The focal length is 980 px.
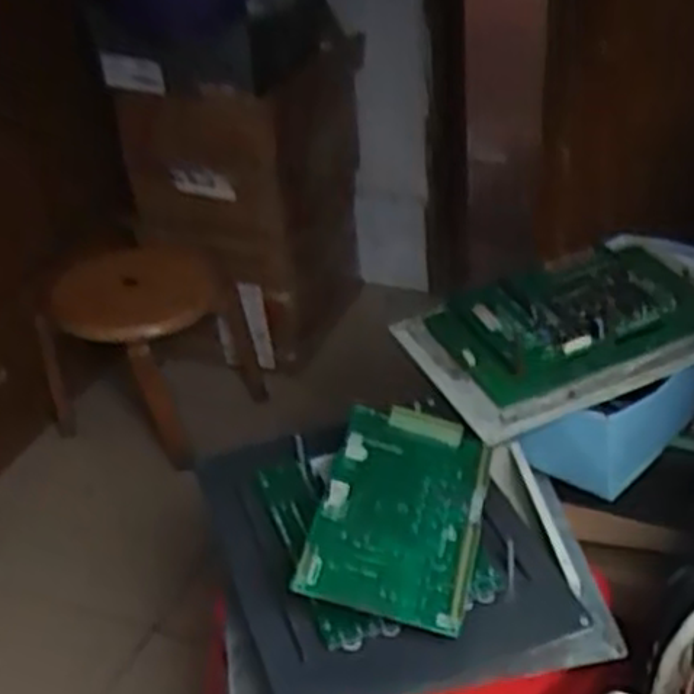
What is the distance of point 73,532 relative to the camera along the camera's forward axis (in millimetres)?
1580

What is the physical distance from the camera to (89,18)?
149.8cm

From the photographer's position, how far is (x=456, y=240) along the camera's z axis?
186.6 cm

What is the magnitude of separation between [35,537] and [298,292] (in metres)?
0.571

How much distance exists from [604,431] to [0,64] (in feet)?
3.792

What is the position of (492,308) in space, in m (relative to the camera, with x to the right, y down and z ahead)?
(0.140, -0.036, 0.931)

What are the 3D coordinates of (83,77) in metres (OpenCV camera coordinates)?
(-0.383, -0.396, 1.597)

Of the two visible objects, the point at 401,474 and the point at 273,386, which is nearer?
the point at 401,474

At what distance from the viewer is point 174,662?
1.324 metres

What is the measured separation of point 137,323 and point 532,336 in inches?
31.84

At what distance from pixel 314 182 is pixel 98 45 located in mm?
351

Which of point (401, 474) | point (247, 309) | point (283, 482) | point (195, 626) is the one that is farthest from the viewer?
point (247, 309)

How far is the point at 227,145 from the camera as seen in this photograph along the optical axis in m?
1.551

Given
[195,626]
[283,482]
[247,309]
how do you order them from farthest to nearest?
[247,309]
[195,626]
[283,482]

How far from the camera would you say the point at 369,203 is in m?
1.979

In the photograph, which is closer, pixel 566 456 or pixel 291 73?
pixel 566 456

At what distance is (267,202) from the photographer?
1.602 metres

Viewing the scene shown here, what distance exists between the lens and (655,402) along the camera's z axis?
833 mm

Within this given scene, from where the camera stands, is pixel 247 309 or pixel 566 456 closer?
pixel 566 456

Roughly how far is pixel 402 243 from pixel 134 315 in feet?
2.004

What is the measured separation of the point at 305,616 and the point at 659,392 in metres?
0.362

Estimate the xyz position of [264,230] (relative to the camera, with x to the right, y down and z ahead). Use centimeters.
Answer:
(-12.4, -18.3, 163.9)

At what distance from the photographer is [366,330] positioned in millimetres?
1728
